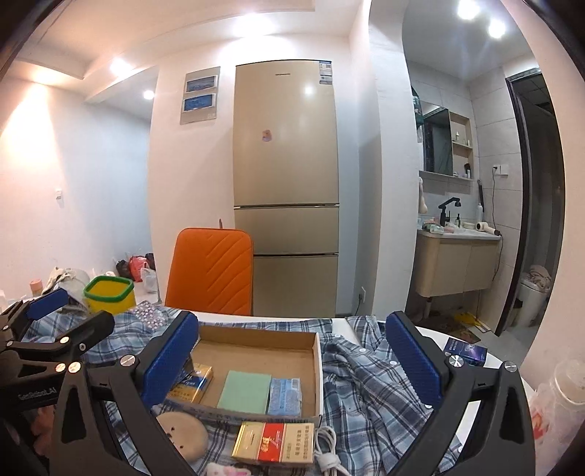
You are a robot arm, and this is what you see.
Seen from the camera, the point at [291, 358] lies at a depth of 36.4cm.
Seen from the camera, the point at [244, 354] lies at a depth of 37.0cm.
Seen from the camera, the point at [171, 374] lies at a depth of 7.1cm.
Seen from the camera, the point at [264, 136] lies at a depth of 99.8cm.
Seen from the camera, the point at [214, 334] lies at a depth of 39.7cm.
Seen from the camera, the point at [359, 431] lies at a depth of 20.8cm.
